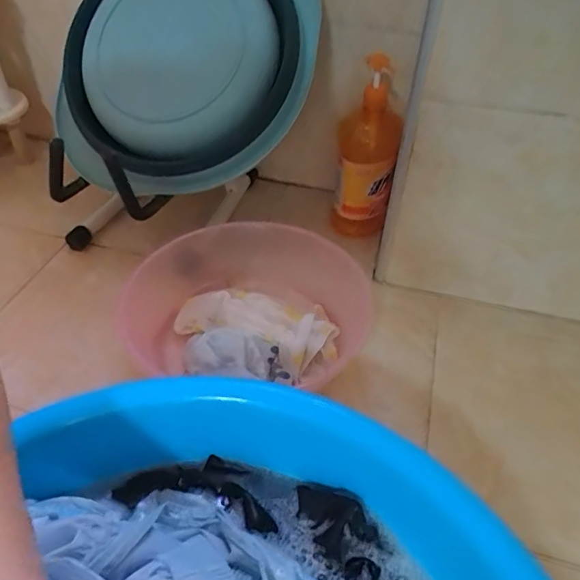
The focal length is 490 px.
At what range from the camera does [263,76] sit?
0.612m

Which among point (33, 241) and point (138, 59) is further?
point (33, 241)

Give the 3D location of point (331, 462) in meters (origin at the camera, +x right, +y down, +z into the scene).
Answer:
(0.034, 0.140, 0.396)

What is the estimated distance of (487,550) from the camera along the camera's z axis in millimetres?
323

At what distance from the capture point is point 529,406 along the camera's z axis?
1.922ft

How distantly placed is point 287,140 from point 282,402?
0.601 meters

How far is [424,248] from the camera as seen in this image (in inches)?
27.21

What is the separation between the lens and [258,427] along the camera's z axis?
16.03 inches

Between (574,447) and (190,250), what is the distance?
54.5 cm

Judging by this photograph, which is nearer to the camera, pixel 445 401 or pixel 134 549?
pixel 134 549

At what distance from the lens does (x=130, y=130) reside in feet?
2.187

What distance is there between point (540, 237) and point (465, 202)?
0.378 feet

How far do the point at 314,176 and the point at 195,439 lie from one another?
1.968 ft

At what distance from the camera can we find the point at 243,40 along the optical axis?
1.981 feet

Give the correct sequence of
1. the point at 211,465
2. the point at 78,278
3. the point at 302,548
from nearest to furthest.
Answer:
1. the point at 302,548
2. the point at 211,465
3. the point at 78,278

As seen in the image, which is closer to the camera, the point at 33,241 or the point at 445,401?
the point at 445,401

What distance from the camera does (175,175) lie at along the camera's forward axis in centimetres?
66.3

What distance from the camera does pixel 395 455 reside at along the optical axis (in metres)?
0.365

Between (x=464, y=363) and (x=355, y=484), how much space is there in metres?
0.304

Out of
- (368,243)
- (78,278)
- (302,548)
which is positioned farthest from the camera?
(368,243)

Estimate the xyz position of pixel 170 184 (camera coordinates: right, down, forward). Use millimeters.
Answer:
(-163, -144, 669)

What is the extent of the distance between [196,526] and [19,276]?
546 mm

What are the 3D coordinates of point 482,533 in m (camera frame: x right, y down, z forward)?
(0.129, 0.163, 0.328)
